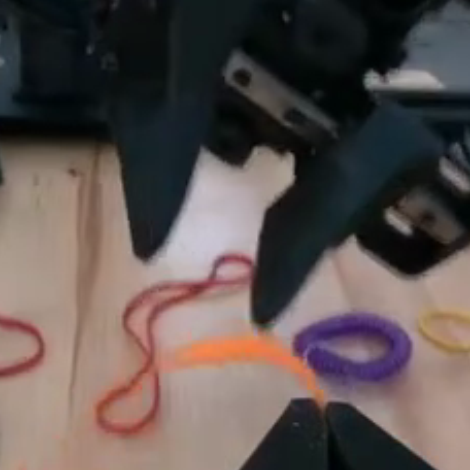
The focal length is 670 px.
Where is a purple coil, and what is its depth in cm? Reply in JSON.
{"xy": [355, 324], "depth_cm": 32.0}
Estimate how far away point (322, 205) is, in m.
0.18
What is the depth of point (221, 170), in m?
0.46
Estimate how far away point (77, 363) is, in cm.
29.4
